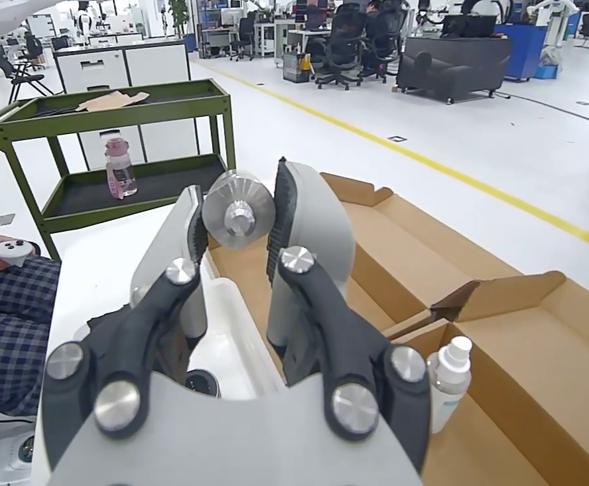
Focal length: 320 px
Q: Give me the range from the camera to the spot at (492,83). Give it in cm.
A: 346.7
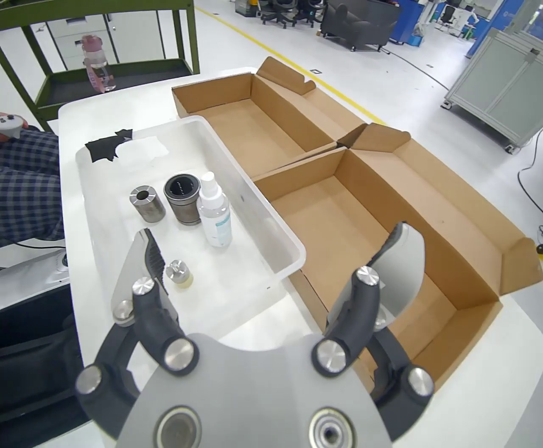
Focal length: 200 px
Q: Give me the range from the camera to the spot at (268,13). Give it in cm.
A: 325.7
